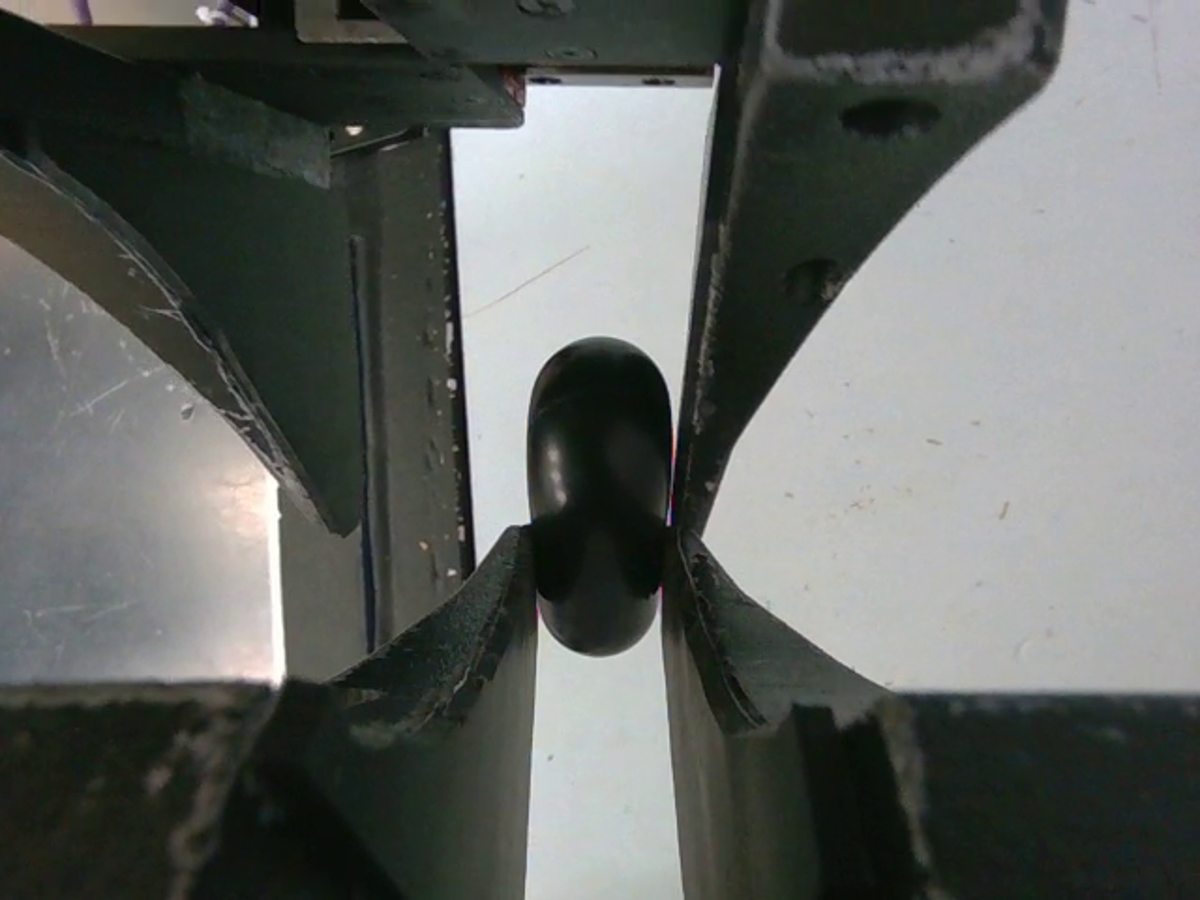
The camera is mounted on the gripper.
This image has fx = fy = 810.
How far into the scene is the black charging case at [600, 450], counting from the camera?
12.6 centimeters

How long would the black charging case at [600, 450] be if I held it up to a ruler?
5.9 centimeters

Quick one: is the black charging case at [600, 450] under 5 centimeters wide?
yes

